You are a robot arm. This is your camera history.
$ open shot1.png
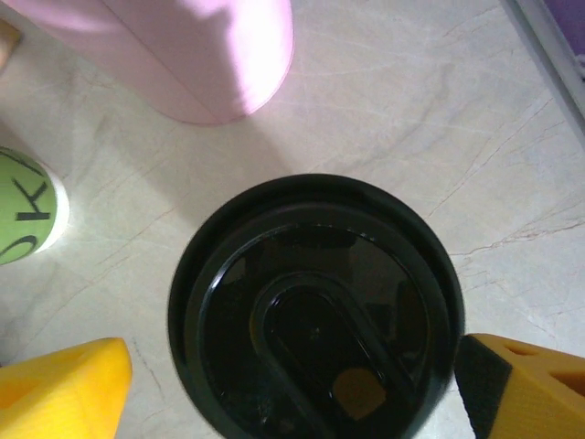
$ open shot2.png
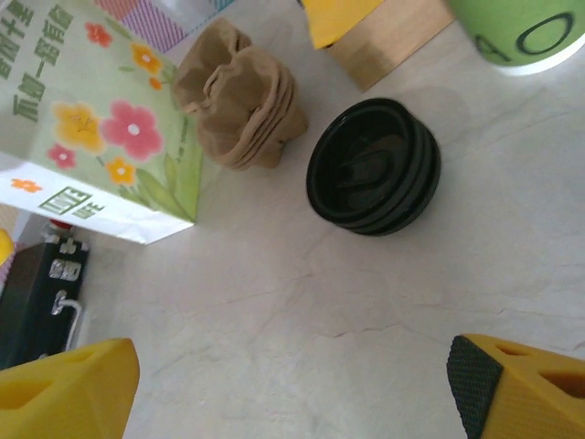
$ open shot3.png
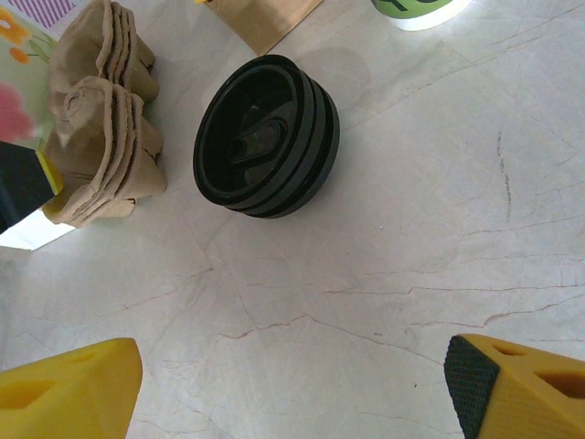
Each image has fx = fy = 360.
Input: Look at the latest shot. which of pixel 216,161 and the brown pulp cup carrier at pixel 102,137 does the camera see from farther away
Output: The brown pulp cup carrier at pixel 102,137 is further.
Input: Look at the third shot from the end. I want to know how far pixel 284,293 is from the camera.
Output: Depth: 0.104 m.
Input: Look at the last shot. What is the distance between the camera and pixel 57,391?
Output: Roughly 0.065 m.
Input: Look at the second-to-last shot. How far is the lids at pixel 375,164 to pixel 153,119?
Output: approx 0.278 m
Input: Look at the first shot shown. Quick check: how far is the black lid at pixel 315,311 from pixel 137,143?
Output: approx 0.169 m
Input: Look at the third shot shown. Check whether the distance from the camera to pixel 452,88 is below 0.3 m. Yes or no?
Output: Yes
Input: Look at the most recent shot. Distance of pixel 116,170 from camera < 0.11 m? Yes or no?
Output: No
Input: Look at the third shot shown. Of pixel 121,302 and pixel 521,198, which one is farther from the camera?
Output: Pixel 121,302 sits farther back.
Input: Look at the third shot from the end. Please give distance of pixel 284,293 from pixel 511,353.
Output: Somewhere around 0.057 m.
